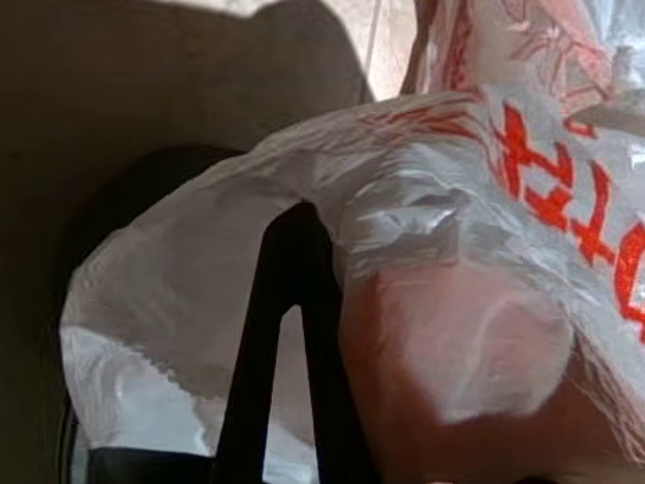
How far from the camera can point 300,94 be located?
0.624 metres

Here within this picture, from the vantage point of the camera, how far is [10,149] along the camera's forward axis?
55.7 centimetres

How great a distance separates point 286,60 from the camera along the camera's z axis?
612 mm

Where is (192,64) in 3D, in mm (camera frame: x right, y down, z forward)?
(-87, -116, 589)

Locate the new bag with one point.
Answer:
(616, 243)

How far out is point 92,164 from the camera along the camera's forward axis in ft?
1.901

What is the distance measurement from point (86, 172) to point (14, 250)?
0.069 metres

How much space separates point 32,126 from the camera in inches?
22.01

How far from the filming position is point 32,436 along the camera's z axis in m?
0.592

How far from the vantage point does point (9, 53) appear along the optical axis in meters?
0.544

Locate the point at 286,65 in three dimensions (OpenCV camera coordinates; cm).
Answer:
(-2.6, -11.9, 61.4)

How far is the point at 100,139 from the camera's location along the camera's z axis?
0.577 metres
